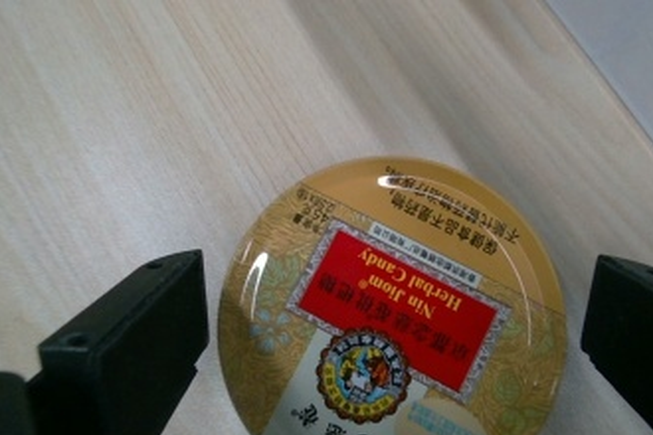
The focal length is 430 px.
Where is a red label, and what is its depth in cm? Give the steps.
Position in the image: (369, 291)
Endpoints: (318, 269), (478, 351)
Span in the image = sqrt((478 - 318)**2 + (351 - 269)**2) = 180 px
Real span ~ 3.6 cm
Distance from the camera = focal length * real span / span in the image = 430 * 3.6 / 180 = 8.6 cm
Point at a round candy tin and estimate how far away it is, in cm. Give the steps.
Position in the image: (390, 311)
Endpoints: (220, 315), (562, 315)
Span in the image = 562 - 220 = 342 px
Real span ~ 6.9 cm
Distance from the camera = focal length * real span / span in the image = 430 * 6.9 / 342 = 8.7 cm
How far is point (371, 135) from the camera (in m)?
0.12
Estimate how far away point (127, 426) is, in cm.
6.0
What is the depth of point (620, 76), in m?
0.12
